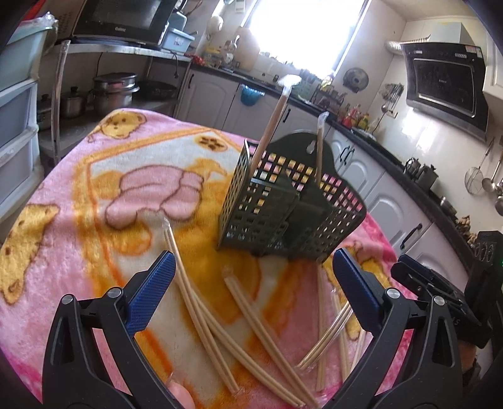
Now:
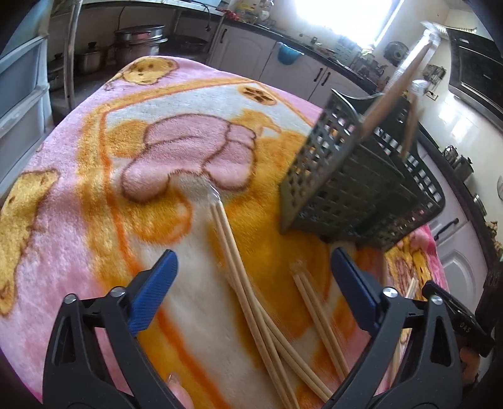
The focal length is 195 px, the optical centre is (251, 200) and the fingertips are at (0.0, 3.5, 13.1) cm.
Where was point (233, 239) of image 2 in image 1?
[178, 254]
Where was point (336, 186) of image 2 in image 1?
[246, 211]
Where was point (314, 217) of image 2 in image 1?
[240, 236]
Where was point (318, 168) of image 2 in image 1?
[232, 199]
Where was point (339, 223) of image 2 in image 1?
[262, 240]
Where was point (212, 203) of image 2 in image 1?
[165, 230]
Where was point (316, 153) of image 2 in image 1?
[233, 188]
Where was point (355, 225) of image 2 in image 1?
[277, 239]
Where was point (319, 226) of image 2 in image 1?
[245, 243]
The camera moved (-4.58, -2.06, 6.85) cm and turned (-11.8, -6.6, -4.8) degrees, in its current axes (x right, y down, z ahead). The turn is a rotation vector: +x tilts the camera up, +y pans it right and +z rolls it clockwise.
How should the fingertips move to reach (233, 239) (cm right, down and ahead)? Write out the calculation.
Match in image 1: (178, 254)
Lens distortion: too large to triangulate
Estimated depth ≈ 14.6 cm
Right of the camera = (x − centre x) × depth / focal length = (233 − 251) × 14.6 / 195 = -1.3 cm
Down from the camera = (y − centre y) × depth / focal length = (239 − 200) × 14.6 / 195 = 2.9 cm
From the fingertips = (right, down, depth) − fingertips = (-1.3, 2.9, 14.6) − (0.0, 3.5, 13.1) = (-1.3, -0.6, 1.5) cm
Would the fingertips close on that exact spot? no
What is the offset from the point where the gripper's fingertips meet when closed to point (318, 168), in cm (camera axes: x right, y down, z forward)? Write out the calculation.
Match in image 1: (232, 199)
Lens distortion: small
Without the rotation = (232, 199) rotated by (11.8, 6.6, 4.8) degrees = (256, 158)
Disparity in x = 256 − 318 = -62 px
Pixels from centre = 256 − 251 = 5 px
Depth = (focal length × move right − pixels from centre × move ahead) / disparity = (195 × (-4.58) − 5 × 6.85) / (-62) = (-893.1 − 34.25) / (-62) = -927.35 / (-62) = 15.0 cm
Right of the camera ≈ 5.5 cm
Down from the camera ≈ -2.6 cm
From the fingertips = (right, down, depth) − fingertips = (5.5, -2.6, 15.0) − (0.0, 3.5, 13.1) = (5.5, -6.1, 1.9) cm
Would the fingertips close on that exact spot? no
